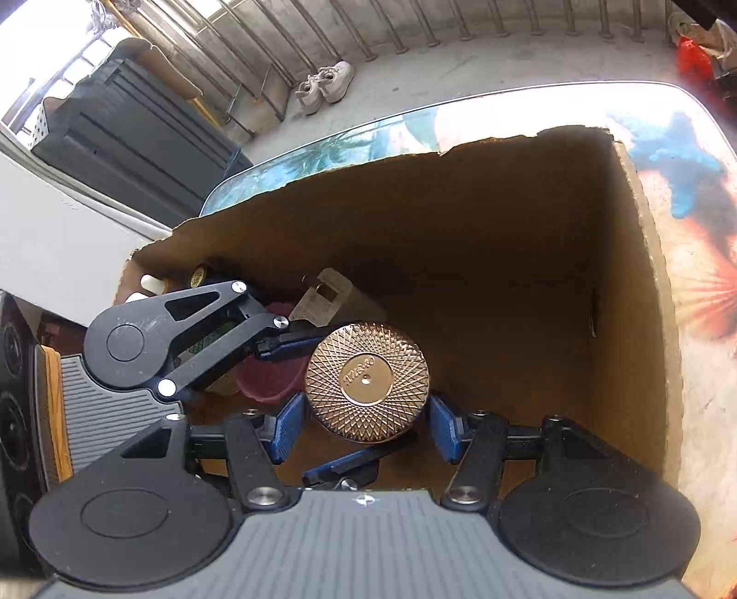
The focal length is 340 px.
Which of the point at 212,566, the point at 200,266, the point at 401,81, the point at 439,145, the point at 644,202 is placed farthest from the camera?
the point at 401,81

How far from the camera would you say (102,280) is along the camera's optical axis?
693 mm

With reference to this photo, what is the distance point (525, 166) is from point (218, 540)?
0.134 m

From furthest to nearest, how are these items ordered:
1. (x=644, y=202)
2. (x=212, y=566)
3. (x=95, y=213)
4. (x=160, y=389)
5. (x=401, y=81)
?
1. (x=401, y=81)
2. (x=95, y=213)
3. (x=160, y=389)
4. (x=644, y=202)
5. (x=212, y=566)

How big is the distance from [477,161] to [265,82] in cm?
157.1

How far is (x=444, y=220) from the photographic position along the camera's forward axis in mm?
143

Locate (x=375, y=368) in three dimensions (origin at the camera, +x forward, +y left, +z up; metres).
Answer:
(0.134, -0.004, -0.020)

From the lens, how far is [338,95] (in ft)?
3.677

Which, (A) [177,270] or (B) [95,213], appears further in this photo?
(B) [95,213]

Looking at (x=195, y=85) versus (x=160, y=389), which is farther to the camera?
(x=195, y=85)

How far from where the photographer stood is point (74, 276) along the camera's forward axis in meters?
0.619

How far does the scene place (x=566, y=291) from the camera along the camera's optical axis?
0.549ft

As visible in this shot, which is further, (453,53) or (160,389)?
(453,53)

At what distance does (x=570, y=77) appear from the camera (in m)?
0.708

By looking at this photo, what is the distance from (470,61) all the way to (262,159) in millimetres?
877

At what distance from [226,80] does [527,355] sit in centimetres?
189.1

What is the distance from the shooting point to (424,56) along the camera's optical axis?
1.011 metres

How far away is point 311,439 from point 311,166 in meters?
0.253

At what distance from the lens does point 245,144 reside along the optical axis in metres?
1.359

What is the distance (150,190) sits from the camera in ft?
2.772

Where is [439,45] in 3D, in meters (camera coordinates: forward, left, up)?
(1.001, -0.290, 1.050)

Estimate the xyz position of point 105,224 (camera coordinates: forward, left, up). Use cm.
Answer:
(68.6, 67.8, 24.1)

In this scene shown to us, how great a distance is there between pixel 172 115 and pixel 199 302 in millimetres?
1090
